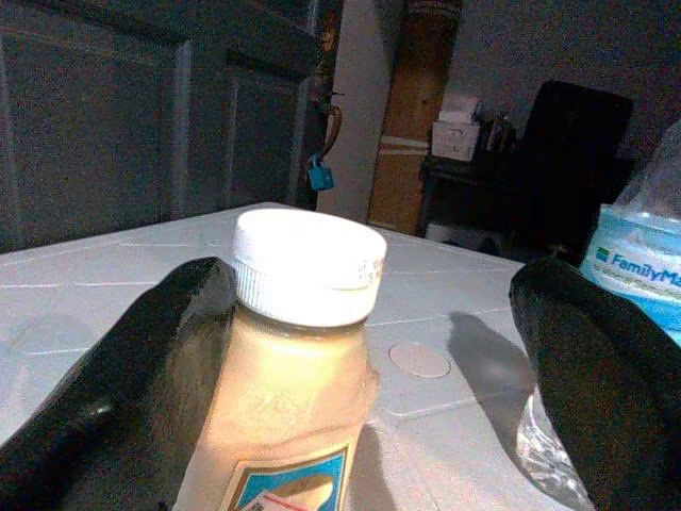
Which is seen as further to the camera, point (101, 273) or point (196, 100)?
point (196, 100)

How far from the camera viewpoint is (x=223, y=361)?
9.0 cm

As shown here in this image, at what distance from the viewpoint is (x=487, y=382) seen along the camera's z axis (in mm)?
299

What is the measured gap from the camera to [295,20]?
30.40 inches

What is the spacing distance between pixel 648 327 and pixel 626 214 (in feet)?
0.519

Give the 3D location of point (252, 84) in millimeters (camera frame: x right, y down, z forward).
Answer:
(-141, -265, 687)

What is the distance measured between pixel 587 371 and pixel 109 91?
519mm

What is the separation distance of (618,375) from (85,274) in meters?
0.411

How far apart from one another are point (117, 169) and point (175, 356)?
1.627ft

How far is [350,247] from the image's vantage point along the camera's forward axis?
0.091 metres

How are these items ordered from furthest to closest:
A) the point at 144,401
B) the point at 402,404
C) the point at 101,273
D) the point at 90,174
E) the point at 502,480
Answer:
the point at 90,174 → the point at 101,273 → the point at 402,404 → the point at 502,480 → the point at 144,401

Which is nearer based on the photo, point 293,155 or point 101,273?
point 101,273

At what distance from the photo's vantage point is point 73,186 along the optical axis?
44.3 cm

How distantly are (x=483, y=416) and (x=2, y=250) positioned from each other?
43.4cm

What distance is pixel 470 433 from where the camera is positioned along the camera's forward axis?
0.245m

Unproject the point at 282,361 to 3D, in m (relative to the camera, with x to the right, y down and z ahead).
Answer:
(-0.012, 0.024, 0.092)

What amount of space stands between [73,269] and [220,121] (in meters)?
0.327

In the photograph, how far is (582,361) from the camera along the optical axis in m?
0.073

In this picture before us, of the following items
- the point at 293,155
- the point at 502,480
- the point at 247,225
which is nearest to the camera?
the point at 247,225

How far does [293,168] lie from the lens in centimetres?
86.0

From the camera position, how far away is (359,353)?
0.103m

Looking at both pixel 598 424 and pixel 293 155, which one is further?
pixel 293 155

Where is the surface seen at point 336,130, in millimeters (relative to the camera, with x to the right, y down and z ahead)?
(-9, -252, 904)
